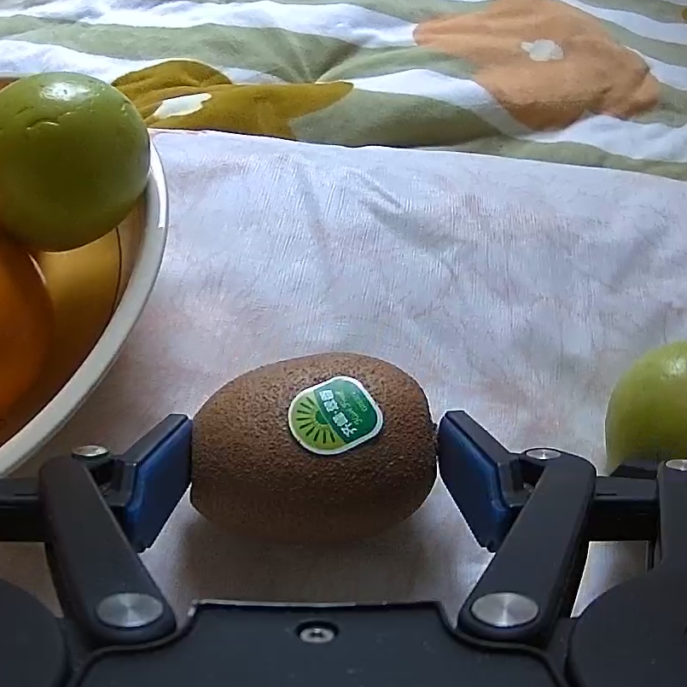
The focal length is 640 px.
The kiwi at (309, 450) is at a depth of thirteen centimetres.
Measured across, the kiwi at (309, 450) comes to six centimetres.
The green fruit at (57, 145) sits sixteen centimetres from the camera.
